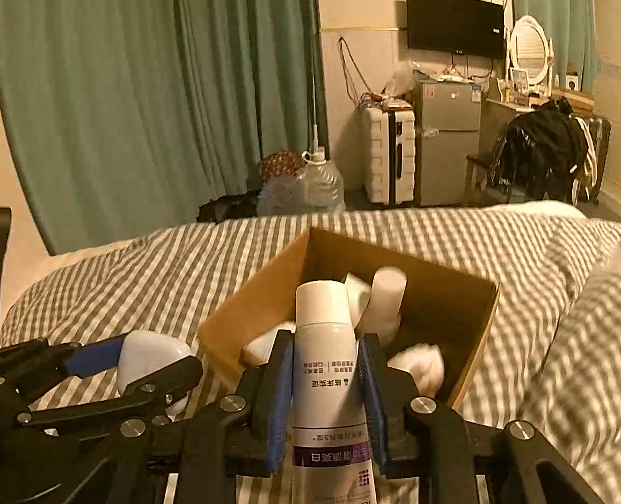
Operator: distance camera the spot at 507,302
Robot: That's 385 millimetres.
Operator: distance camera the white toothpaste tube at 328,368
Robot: That's 103 millimetres.
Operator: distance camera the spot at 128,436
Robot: That's 61 millimetres.
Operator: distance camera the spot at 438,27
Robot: That's 1707 millimetres.
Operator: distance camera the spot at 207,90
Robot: That's 2008 millimetres.
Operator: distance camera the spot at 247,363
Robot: That's 334 millimetres.
